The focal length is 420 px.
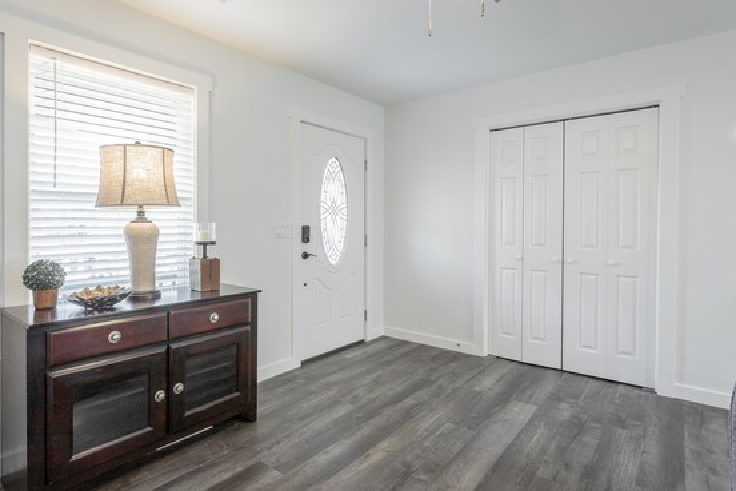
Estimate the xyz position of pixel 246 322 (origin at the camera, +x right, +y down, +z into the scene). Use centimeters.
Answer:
(-74, 46, 252)

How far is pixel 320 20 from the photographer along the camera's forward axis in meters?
2.63

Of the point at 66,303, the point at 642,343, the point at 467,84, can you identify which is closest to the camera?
the point at 66,303

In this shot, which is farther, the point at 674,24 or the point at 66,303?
the point at 674,24

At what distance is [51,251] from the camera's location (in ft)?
7.11

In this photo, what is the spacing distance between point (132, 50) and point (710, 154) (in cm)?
380

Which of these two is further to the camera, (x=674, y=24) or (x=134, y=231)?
(x=674, y=24)

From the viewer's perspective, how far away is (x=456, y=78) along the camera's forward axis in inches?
146

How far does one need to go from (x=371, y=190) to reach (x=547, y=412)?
8.37 feet

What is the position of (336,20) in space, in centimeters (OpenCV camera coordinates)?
(-20, -143, 264)

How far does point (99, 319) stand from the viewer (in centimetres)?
185

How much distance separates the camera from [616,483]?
2066mm

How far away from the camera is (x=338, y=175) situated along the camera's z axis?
4.02 meters

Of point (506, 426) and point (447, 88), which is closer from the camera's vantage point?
point (506, 426)

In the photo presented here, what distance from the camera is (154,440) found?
2.06 meters

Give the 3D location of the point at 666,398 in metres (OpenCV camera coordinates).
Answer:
(2.08, 1.07, 3.08)

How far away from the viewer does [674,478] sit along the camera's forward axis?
212 cm

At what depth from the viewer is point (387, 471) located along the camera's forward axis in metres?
2.12

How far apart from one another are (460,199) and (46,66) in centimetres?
325

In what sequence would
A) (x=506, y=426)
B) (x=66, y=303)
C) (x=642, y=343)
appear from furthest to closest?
(x=642, y=343)
(x=506, y=426)
(x=66, y=303)

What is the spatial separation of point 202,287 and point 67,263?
0.72 metres

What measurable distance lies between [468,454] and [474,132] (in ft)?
9.01

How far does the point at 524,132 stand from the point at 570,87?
0.48 m
